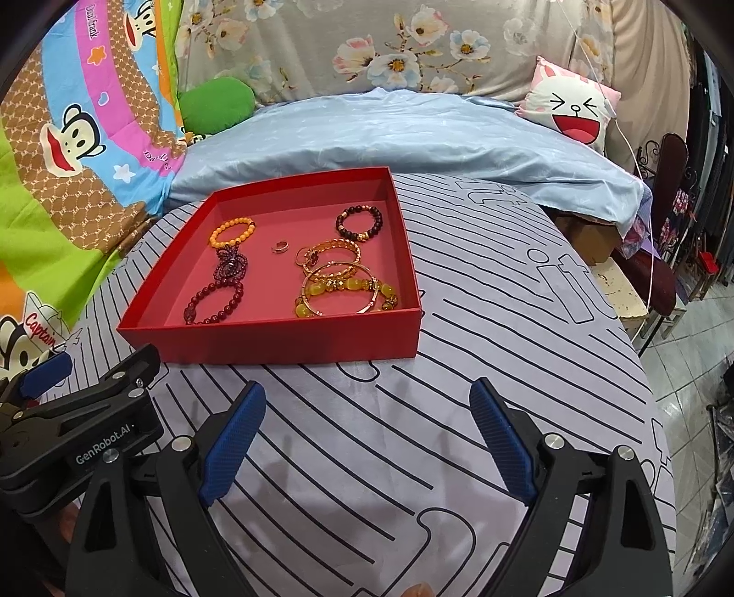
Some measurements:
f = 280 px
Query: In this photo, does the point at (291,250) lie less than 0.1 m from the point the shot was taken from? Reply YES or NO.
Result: NO.
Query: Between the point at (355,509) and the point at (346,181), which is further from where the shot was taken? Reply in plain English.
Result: Ranking the point at (346,181) and the point at (355,509) by depth, the farther comes out as the point at (346,181).
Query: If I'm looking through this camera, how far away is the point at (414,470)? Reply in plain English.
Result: The depth of the point at (414,470) is 0.144 m.
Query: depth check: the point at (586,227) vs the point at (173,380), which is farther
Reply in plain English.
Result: Depth comparison of the point at (586,227) and the point at (173,380): the farther is the point at (586,227).
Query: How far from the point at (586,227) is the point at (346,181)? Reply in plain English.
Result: The distance of the point at (346,181) from the point at (586,227) is about 0.539 m.
